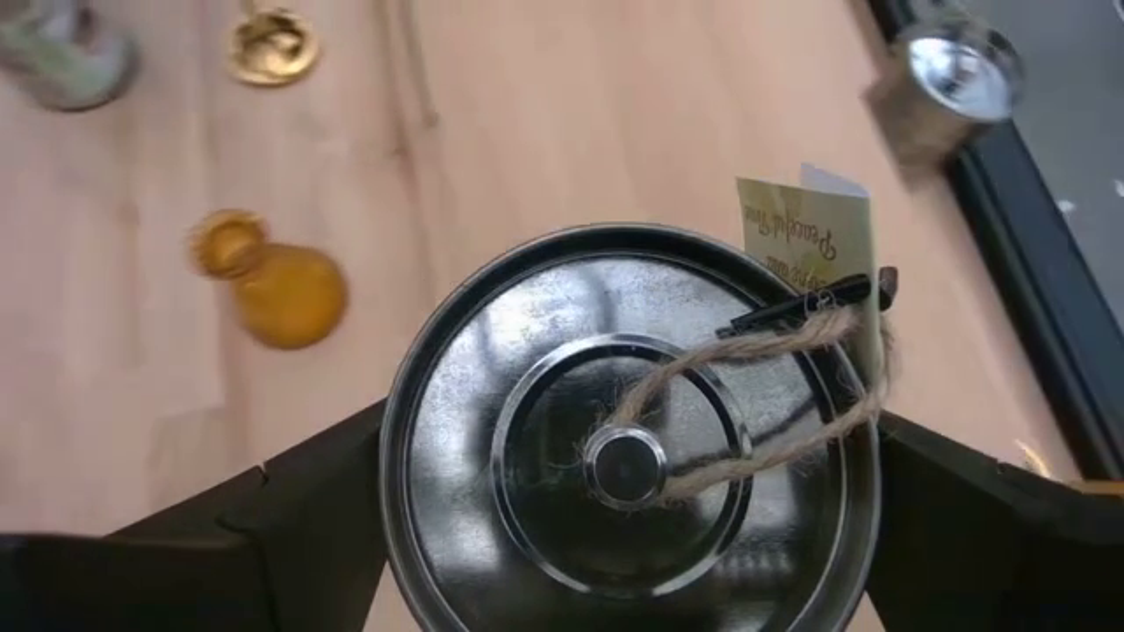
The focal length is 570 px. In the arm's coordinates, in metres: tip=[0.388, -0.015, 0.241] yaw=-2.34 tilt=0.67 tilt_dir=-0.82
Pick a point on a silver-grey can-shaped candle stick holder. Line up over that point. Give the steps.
Silver-grey can-shaped candle stick holder: at (634, 438)
Spot straight below the gripper: (612, 415)
Error right in the image ~ 0.000 m
Error up in the image ~ -0.007 m
Image right, in the arm's axes = (cos(yaw), sin(yaw)) = (cos(-2.34), sin(-2.34)) = (-0.696, -0.718)
Image up, in the arm's axes = (-sin(yaw), cos(yaw)) = (0.718, -0.696)
Move = error right * image right + error up * image up = 0.000 * (-0.696, -0.718) + (-0.007) * (0.718, -0.696) = (-0.005, 0.005) m
Target = tip + move = (0.388, -0.015) + (-0.005, 0.005) = (0.383, -0.010) m
Length of the move = sqrt((-0.005)**2 + 0.005**2) = 0.007 m
Already lined up (within 0.02 m)? 0.007 < 0.02, so yes
